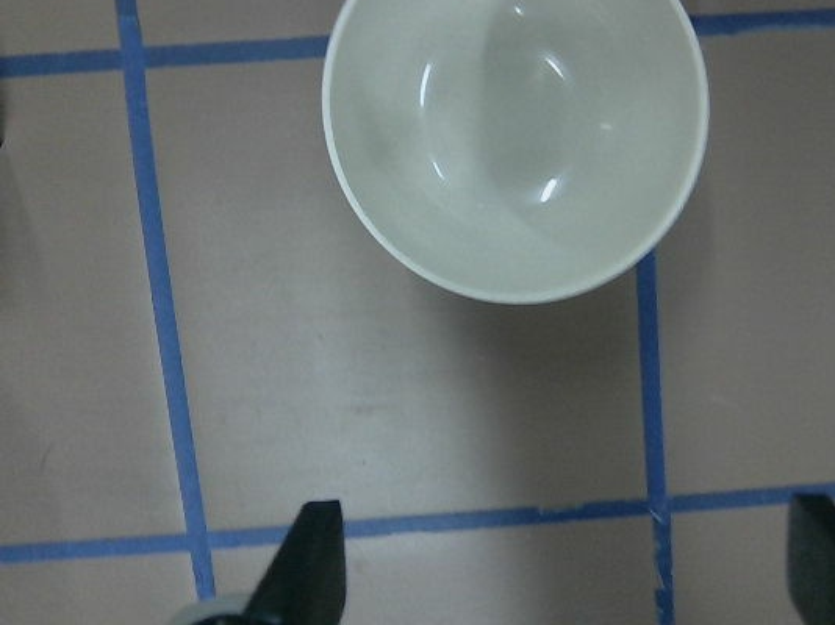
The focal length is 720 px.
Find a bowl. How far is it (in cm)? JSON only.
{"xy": [516, 92], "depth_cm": 35.3}
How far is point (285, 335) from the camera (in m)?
0.363
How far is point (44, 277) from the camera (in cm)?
35.3
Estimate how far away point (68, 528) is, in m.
0.372
